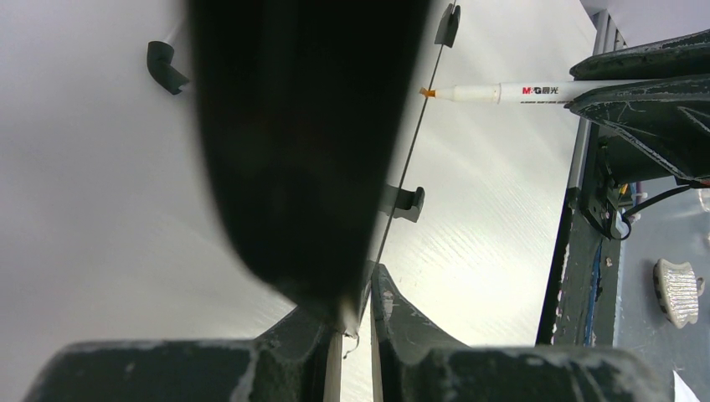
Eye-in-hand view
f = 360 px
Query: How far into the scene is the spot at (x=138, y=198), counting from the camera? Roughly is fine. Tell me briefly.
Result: Depth: 16 cm.
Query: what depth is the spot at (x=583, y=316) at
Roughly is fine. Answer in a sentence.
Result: I'd say 33 cm.
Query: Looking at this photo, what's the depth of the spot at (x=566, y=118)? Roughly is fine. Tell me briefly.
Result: 40 cm, roughly.
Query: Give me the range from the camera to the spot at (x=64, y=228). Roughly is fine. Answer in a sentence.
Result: It's roughly 14 cm from the lens.
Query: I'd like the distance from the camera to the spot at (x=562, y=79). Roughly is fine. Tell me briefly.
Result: About 40 cm.
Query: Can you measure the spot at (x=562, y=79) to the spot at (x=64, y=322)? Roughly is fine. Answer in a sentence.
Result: It's about 47 cm.
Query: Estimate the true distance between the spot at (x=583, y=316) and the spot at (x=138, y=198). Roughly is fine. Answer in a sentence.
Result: I get 37 cm.
